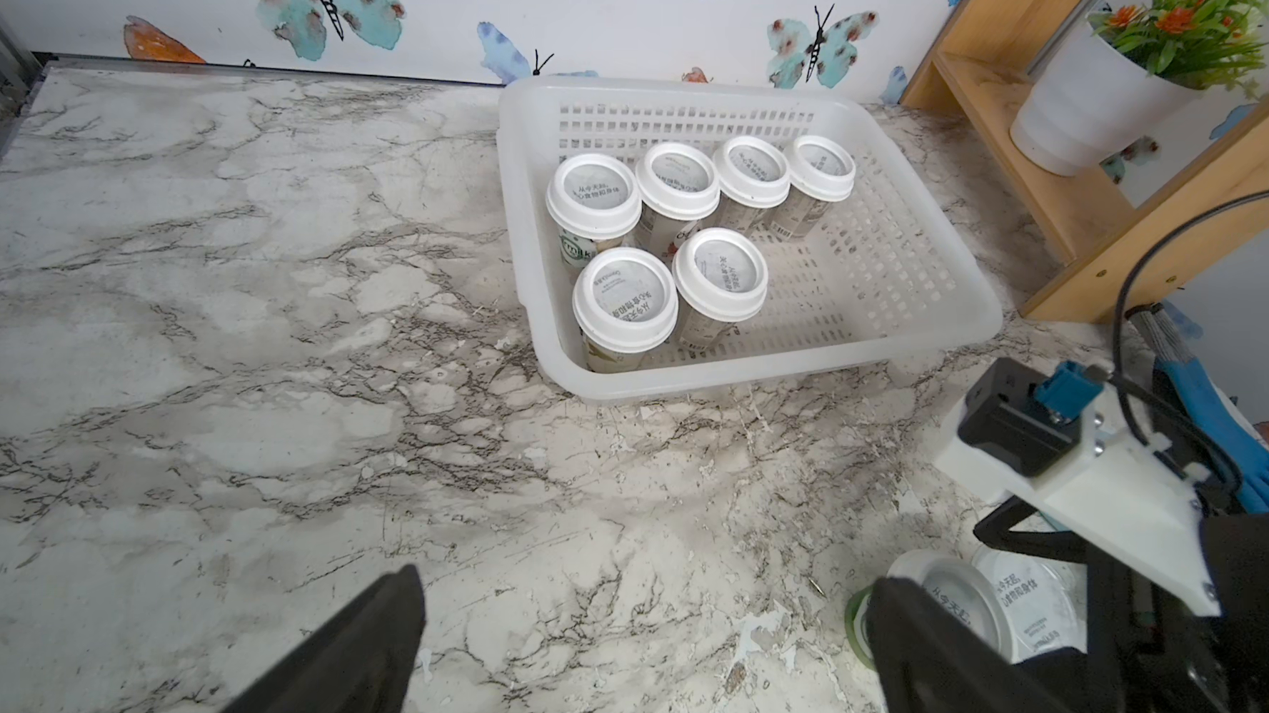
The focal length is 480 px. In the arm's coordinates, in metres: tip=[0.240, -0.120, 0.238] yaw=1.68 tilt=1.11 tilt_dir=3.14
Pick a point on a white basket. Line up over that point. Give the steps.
White basket: pixel (882, 290)
Spot straight below the gripper: (556, 662)
Gap right in the picture ~ 0.247 m
Gap up in the picture ~ 0.252 m
Picture right, in the arm's axes = (cos(yaw), sin(yaw)) = (cos(1.68), sin(1.68)) = (-0.109, 0.994)
Picture up, in the arm's axes = (-sin(yaw), cos(yaw)) = (-0.994, -0.109)
Move = gap right * picture right + gap up * picture up = 0.247 * (-0.109, 0.994) + 0.252 * (-0.994, -0.109) = (-0.277, 0.218) m
Goal = tip + move = (0.240, -0.120) + (-0.277, 0.218) = (-0.037, 0.098) m
Distance to move = sqrt((-0.277)**2 + 0.218**2) = 0.352 m
Already lined up (within 0.02 m)? 0.352 >= 0.02, so no
